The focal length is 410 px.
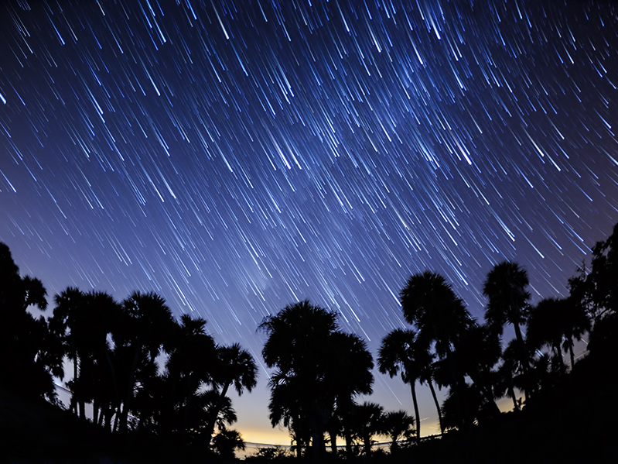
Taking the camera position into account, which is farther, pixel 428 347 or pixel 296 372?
pixel 428 347

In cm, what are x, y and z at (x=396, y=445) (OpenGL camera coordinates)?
(485, -1185, -2243)

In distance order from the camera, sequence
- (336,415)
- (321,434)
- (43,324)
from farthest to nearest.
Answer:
(43,324) → (336,415) → (321,434)

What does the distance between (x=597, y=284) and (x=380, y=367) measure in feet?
55.4

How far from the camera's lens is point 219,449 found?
94.2 feet

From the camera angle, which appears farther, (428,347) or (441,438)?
(428,347)

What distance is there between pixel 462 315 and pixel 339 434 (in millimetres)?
11834

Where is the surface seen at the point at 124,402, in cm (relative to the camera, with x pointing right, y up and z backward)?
(-1185, -1094, -2658)

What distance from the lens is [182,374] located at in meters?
29.7

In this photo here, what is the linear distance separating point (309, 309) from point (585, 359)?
1970 cm

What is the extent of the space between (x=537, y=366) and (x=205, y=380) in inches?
907

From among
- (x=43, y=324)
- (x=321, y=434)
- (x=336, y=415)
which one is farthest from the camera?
(x=43, y=324)

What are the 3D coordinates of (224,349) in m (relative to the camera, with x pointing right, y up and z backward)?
(-6.27, -8.79, -30.61)

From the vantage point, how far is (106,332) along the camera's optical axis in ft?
91.7

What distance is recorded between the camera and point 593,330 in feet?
91.6

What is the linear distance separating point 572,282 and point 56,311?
39.1 meters

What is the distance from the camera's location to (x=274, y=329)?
895 inches

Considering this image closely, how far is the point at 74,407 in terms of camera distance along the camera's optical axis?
29153 millimetres

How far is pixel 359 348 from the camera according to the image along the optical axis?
27609mm

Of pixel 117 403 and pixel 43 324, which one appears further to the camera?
pixel 43 324

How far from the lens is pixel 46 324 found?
32.5 m

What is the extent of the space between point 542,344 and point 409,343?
362 inches

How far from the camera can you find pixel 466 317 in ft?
87.0
